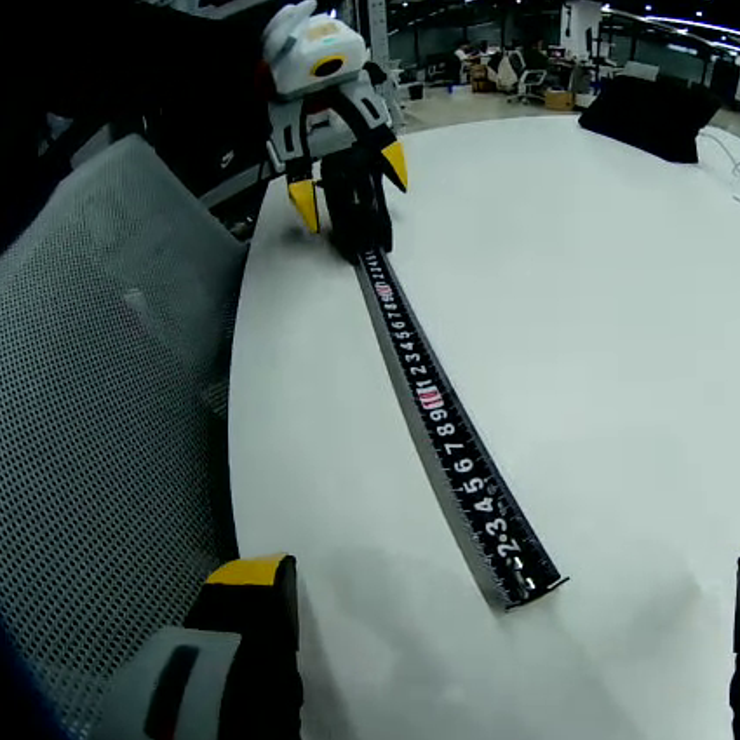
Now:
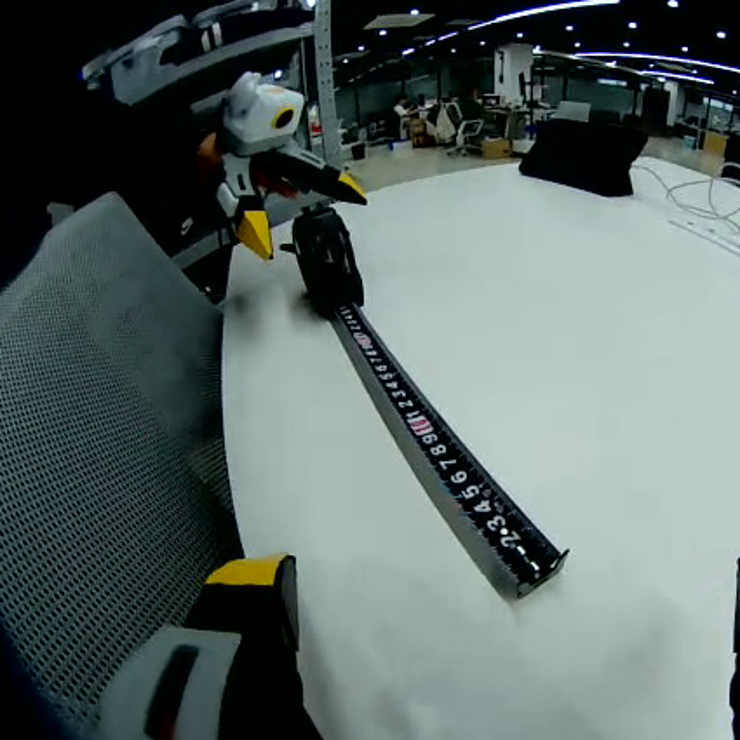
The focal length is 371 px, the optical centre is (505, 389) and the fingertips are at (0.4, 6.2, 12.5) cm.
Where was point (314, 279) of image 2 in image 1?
[340, 219]
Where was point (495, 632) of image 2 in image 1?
[486, 644]
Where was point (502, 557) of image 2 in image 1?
[495, 569]
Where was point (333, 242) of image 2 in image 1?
[361, 183]
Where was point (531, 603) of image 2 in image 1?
[521, 619]
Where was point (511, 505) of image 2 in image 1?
[515, 509]
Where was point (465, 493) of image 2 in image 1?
[467, 486]
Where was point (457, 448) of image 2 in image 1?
[466, 431]
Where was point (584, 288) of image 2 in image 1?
[636, 258]
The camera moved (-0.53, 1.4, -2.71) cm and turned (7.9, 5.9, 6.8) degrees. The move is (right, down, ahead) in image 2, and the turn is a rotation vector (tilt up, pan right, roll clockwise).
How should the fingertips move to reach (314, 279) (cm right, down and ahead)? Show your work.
In image 1: (340, 219)
Lens distortion: large, but it mostly cancels out here
Corrected for the turn = (340, 219) rotated by (-7.9, -5.9, -6.8) degrees = (285, 293)
Shift in x = 285 - 314 = -29 px
Pixels from centre = 285 - 505 = -220 px
Depth = (focal length · move right - pixels from centre · move ahead) / shift = (371 · (-0.53) - (-220) · (-2.71)) / (-29) = (-196.63 - 596.2) / (-29) = -792.83 / (-29) = 27.3 cm
Right of the camera ≈ -16.1 cm
Down from the camera ≈ -9.3 cm
Offset = (right, down, depth) - fingertips = (-16.1, -9.3, 27.3) - (0.4, 6.2, 12.5) = (-16.5, -15.5, 14.8) cm
Between the fingers? no
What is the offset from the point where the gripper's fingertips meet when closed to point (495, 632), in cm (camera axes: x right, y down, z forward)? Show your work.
In image 1: (486, 644)
Lens distortion: too large to triangulate
Estimated depth ≈ 13.1 cm
Right of the camera ≈ -0.4 cm
Down from the camera ≈ 10.2 cm
Offset = (right, down, depth) - fingertips = (-0.4, 10.2, 13.1) - (0.4, 6.2, 12.5) = (-0.8, 4.0, 0.6) cm
Between the fingers? no
